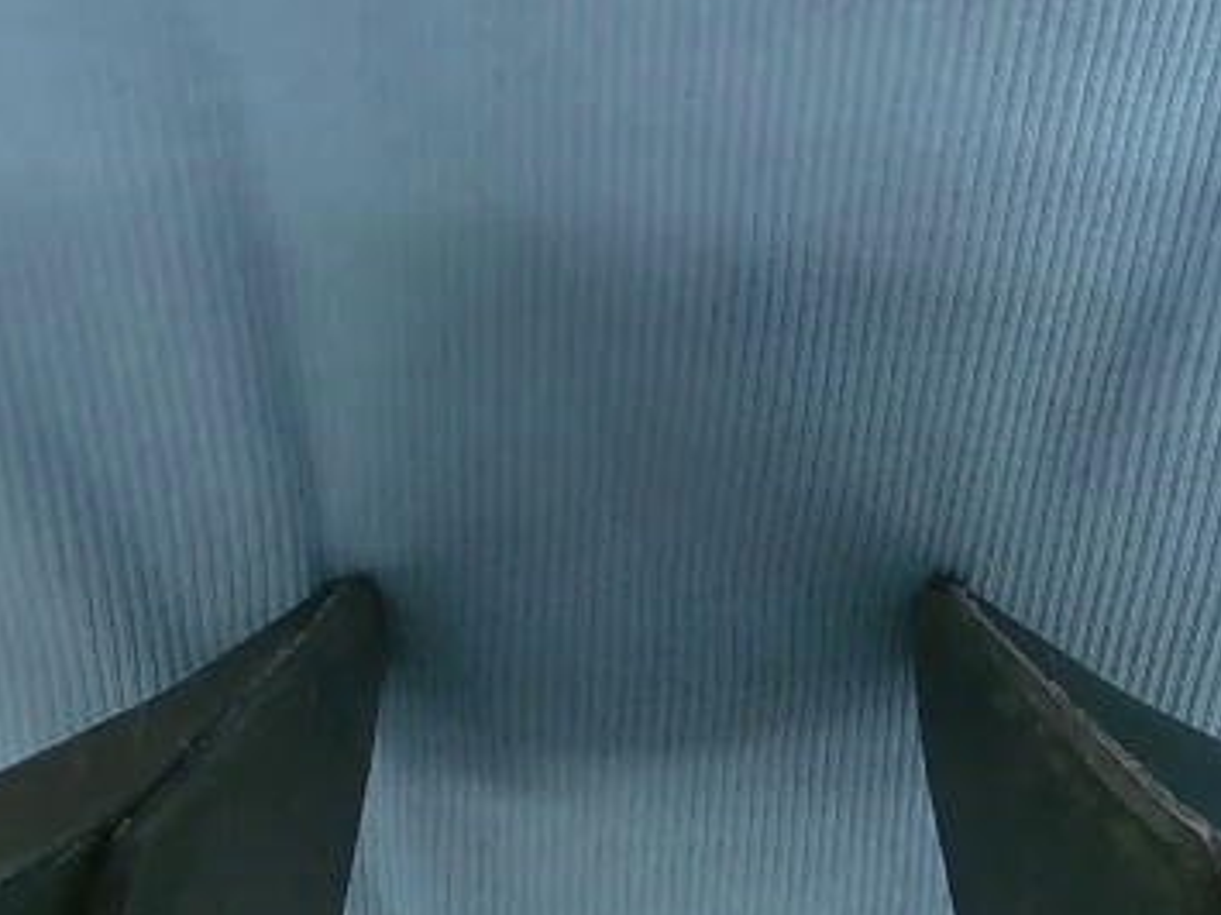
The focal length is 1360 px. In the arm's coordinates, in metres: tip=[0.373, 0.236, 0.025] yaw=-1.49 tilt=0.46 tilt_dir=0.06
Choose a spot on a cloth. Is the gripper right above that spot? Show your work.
Cloth: at (648, 139)
Where the gripper would land: (644, 617)
Offset right in the picture ~ 0.000 m
Offset up in the picture ~ 0.052 m
Picture right, in the arm's axes = (cos(yaw), sin(yaw)) = (cos(-1.49), sin(-1.49)) = (0.081, -0.997)
Picture up, in the arm's axes = (-sin(yaw), cos(yaw)) = (0.997, 0.081)
Move = offset right * picture right + offset up * picture up = 0.000 * (0.081, -0.997) + 0.052 * (0.997, 0.081) = (0.052, 0.004) m
New position = tip + move = (0.373, 0.236) + (0.052, 0.004) = (0.425, 0.240) m
Distance to move = sqrt(0.052**2 + 0.004**2) = 0.052 m
Lined up (within 0.02 m)? 0.052 >= 0.02, so no
